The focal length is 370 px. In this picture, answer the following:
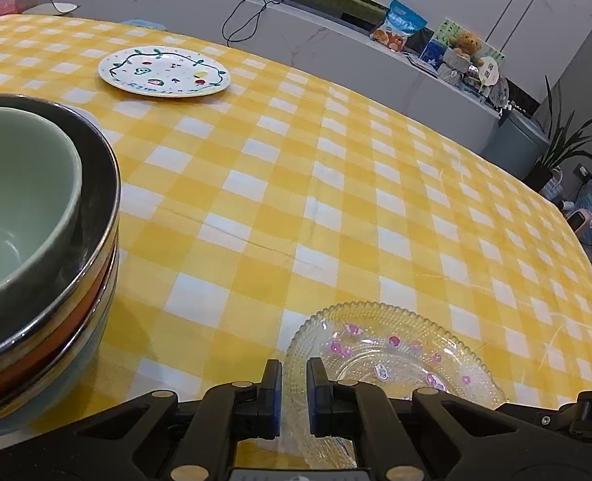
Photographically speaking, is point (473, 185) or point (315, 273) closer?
point (315, 273)

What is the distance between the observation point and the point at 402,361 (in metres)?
0.18

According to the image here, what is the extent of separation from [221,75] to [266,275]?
27.0 centimetres

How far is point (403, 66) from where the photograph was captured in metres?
1.46

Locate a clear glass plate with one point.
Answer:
(388, 351)

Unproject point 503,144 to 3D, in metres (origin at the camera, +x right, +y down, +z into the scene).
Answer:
(0.938, -0.462, 1.445)

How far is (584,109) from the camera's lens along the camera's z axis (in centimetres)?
151.6

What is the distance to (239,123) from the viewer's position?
33.4 centimetres

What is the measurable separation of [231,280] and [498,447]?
171mm

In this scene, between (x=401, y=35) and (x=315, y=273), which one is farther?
(x=401, y=35)

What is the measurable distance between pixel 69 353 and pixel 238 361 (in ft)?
0.32

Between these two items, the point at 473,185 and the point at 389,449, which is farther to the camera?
the point at 473,185

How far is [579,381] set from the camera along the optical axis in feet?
0.87

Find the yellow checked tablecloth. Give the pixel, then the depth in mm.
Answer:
(296,188), 292 mm

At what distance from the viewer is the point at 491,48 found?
4.873ft

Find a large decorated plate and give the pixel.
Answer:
[163,71]

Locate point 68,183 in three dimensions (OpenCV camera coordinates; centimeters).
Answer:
(-7.2, -2.0, 10.0)

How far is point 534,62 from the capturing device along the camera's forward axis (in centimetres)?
148.1

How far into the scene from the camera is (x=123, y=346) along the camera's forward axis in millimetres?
158

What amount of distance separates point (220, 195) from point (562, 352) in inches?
13.87
